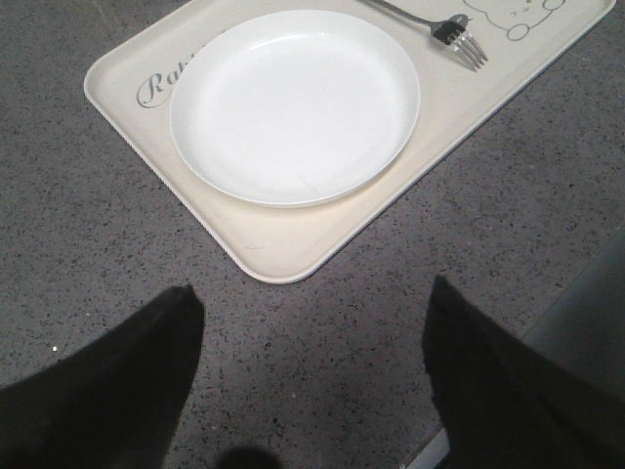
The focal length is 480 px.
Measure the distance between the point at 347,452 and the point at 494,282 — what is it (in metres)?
0.13

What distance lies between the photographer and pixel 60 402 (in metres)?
0.07

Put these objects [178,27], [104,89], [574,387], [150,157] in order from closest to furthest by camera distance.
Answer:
1. [574,387]
2. [150,157]
3. [104,89]
4. [178,27]

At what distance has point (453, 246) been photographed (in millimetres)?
305

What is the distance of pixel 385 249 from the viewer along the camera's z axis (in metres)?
0.31

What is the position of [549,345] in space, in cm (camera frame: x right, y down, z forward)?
(13.2, 7.4, 27.0)

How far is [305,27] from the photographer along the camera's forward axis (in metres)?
0.40

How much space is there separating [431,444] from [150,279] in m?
0.20

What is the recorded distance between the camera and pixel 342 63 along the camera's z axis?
386 mm

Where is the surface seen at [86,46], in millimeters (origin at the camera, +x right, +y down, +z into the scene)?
(-203, -149, 433)

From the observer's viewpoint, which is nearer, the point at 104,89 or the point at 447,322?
the point at 447,322

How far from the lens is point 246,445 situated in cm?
26.2

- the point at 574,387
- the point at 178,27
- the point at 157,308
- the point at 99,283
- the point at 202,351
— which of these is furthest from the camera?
the point at 178,27

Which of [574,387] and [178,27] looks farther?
[178,27]

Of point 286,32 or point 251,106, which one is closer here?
point 251,106

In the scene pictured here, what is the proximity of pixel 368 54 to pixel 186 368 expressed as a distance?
13.00 inches

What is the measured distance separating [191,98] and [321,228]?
149 millimetres

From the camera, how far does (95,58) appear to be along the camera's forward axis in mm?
424

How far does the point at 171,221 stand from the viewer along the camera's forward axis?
335 mm

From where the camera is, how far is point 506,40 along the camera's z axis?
0.38 metres

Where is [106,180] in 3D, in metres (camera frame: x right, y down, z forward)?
(-0.154, -0.024, 0.358)

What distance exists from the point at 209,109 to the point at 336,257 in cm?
16.0

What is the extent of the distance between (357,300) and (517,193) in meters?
0.13
